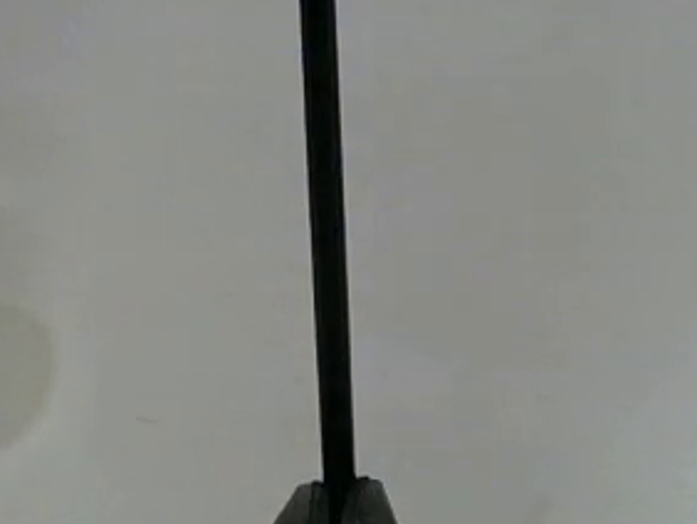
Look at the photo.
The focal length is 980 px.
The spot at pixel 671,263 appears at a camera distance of 15 in.
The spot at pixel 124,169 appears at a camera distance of 19 in.
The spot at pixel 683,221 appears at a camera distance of 15 in.
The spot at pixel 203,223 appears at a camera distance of 18 in.
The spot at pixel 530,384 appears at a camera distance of 15 in.
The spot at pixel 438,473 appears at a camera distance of 15 in.
